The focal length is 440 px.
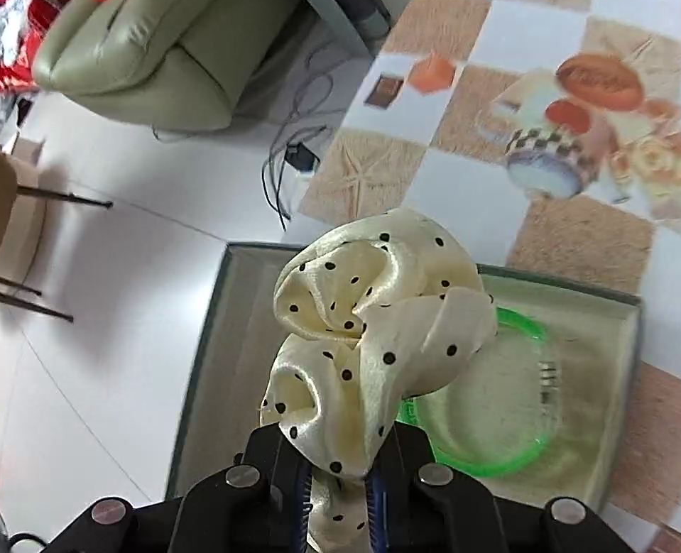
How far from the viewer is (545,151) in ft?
0.675

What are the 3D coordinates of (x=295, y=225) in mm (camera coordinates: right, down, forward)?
(-27, -31, 267)

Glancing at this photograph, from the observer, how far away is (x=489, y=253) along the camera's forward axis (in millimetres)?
208

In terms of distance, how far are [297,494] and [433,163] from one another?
0.654 ft

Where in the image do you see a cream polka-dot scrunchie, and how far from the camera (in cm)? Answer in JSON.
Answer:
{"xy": [374, 344], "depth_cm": 9.4}

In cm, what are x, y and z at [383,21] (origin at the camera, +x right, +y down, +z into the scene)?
(11.1, -64.3, 96.5)

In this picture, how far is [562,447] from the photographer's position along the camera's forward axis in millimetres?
166

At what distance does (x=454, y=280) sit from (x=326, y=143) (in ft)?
3.152

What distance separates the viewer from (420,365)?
3.56 inches

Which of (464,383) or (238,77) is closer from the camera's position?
(464,383)

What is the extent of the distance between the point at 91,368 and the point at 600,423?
147.5 cm

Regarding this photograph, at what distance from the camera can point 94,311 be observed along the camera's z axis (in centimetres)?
132.0

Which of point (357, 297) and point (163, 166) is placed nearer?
point (357, 297)

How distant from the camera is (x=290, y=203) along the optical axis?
3.317ft

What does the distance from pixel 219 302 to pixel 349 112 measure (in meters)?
0.145

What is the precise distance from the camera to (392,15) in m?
0.960

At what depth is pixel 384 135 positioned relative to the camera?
0.254m

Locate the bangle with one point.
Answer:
(516, 436)

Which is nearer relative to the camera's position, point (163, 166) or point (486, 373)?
point (486, 373)
